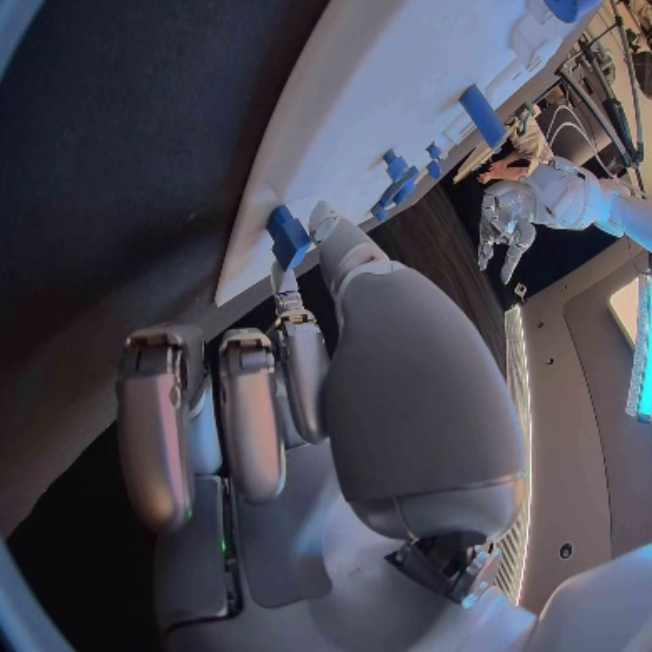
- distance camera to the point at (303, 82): 2.1 in
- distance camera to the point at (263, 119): 2.6 in
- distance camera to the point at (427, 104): 3.6 in
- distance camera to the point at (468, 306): 63.5 in
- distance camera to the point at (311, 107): 2.3 in
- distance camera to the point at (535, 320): 73.2 in
